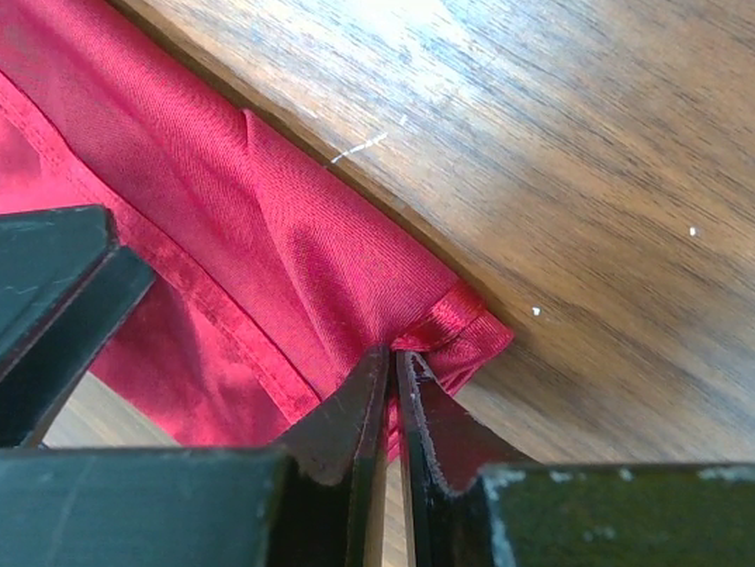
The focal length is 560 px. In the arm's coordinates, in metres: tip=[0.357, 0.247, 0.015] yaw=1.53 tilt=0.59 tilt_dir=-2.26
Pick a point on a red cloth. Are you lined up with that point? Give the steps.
Red cloth: at (288, 275)
Spot straight below the gripper: (403, 344)
Error right in the picture ≈ -0.028 m
Error up in the picture ≈ 0.021 m
Picture right, in the arm's axes = (cos(yaw), sin(yaw)) = (cos(1.53), sin(1.53)) = (0.041, 0.999)
Picture up, in the arm's axes = (-sin(yaw), cos(yaw)) = (-0.999, 0.041)
Move = error right × picture right + error up × picture up = -0.028 × (0.041, 0.999) + 0.021 × (-0.999, 0.041) = (-0.022, -0.027) m
New position = tip + move = (0.357, 0.247) + (-0.022, -0.027) = (0.335, 0.220) m
Length of the move = √((-0.022)² + (-0.027)²) = 0.035 m
Lined up (within 0.02 m)? 0.035 ≥ 0.02, so no
